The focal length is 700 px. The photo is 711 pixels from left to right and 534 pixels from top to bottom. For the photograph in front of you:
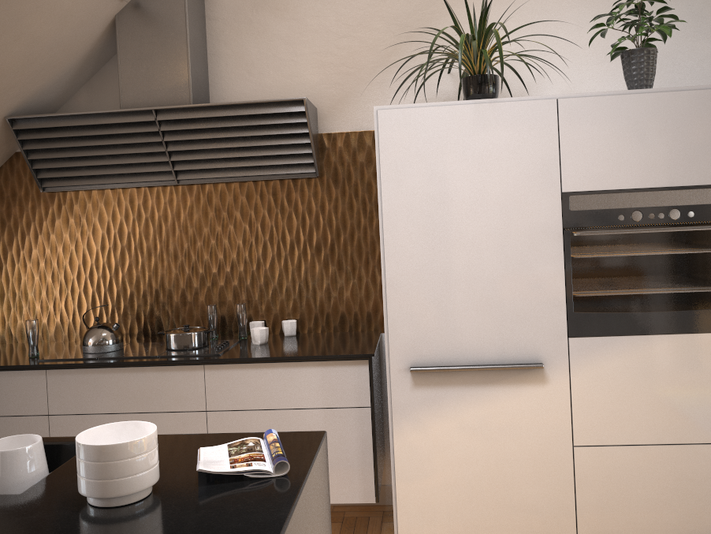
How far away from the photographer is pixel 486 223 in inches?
114

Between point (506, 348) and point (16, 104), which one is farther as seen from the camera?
point (16, 104)

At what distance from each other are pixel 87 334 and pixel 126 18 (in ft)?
5.22

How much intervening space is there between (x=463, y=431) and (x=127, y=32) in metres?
2.50

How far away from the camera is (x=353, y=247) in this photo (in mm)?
3734

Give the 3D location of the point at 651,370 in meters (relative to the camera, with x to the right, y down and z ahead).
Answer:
(1.21, 0.42, 2.87)

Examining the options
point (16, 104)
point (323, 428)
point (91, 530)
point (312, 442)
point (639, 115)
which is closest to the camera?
point (91, 530)

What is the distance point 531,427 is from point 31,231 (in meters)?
2.84

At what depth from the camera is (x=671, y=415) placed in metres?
2.88

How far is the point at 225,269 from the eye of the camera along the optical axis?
12.5ft

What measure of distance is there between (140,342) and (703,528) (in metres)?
2.75

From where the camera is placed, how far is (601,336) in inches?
114

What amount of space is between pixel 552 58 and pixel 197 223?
2.08 metres

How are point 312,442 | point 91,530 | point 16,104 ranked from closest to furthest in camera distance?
point 91,530, point 312,442, point 16,104

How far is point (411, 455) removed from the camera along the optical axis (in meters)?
2.99

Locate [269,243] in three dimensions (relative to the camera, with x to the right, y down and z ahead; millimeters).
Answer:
(-462, -129, 3773)

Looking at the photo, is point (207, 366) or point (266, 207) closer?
point (207, 366)

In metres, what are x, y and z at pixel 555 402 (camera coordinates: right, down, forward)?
(0.82, 0.56, 2.92)

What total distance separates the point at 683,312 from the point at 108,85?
10.1ft

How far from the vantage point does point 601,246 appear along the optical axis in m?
2.86

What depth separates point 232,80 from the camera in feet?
12.2

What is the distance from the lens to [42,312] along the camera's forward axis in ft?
12.8

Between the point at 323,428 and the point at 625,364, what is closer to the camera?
the point at 625,364
